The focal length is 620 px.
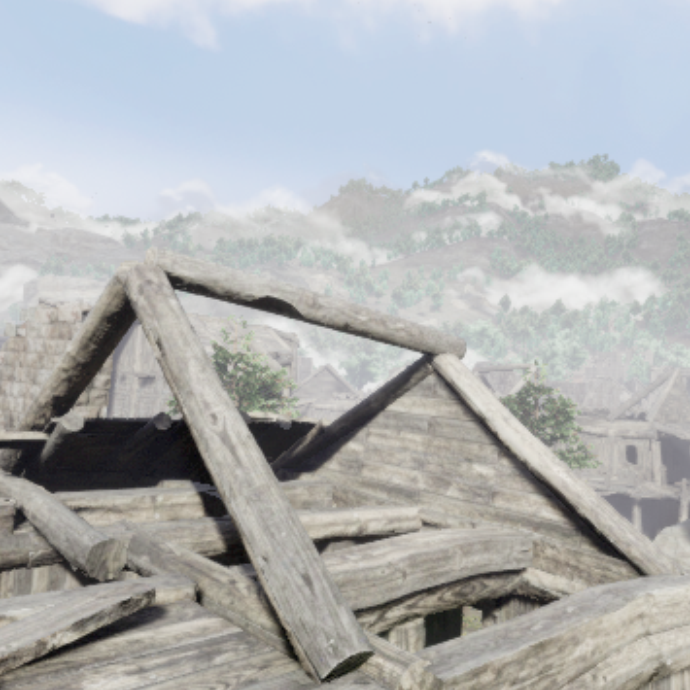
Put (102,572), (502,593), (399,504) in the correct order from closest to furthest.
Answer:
(102,572) < (502,593) < (399,504)

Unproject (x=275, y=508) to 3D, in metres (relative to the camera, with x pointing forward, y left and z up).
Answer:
(4.81, 0.49, -1.25)

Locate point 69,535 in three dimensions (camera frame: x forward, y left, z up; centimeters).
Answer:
(725, 289, -208)

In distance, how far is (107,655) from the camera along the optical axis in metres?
4.32

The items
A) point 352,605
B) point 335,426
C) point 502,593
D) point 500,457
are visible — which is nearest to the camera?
point 352,605

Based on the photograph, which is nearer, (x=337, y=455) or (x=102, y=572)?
(x=102, y=572)

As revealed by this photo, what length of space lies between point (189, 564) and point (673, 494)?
28036 mm

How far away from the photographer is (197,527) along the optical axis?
301 inches

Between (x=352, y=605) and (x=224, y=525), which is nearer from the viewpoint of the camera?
(x=352, y=605)

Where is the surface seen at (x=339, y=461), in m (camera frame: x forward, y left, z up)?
(11.66, 0.03, -2.20)

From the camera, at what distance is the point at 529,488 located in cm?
830

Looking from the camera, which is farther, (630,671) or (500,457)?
(500,457)

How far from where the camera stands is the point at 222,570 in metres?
5.86

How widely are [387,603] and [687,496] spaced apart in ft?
81.1

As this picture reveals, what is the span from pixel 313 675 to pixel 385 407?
7.14 m

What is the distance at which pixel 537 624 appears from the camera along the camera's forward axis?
183 inches

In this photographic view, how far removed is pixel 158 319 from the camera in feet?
22.0

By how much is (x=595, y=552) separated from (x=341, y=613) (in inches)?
176

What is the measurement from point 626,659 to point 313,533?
4.43 metres

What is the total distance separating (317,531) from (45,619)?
4429 millimetres

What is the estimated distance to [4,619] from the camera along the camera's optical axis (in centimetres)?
466

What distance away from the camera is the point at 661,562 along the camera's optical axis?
6.56m

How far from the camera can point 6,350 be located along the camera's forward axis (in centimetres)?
1407
